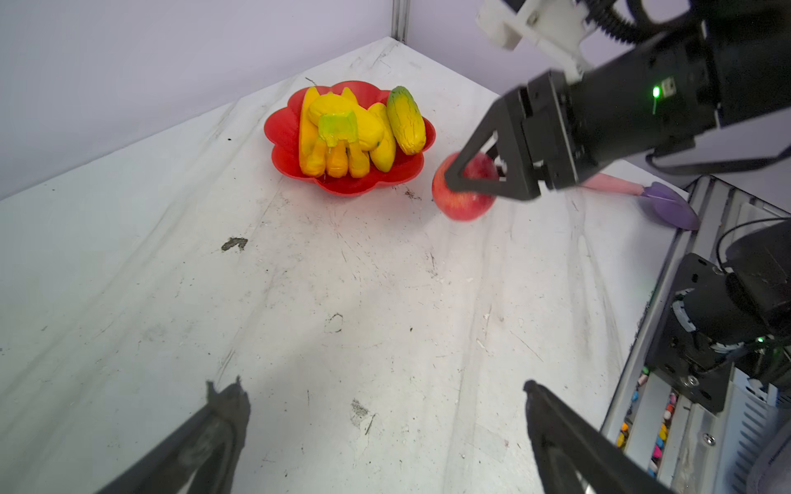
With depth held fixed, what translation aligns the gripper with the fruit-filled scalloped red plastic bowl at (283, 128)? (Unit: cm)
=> 15.5 centimeters left and 4.4 centimeters up should do it.
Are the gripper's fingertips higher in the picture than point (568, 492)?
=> Yes.
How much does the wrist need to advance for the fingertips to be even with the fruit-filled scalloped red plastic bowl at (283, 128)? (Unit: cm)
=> Looks like 39.3 centimeters.
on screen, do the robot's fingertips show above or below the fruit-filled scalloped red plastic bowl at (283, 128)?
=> The robot's fingertips appear below the fruit-filled scalloped red plastic bowl at (283, 128) in the photo.
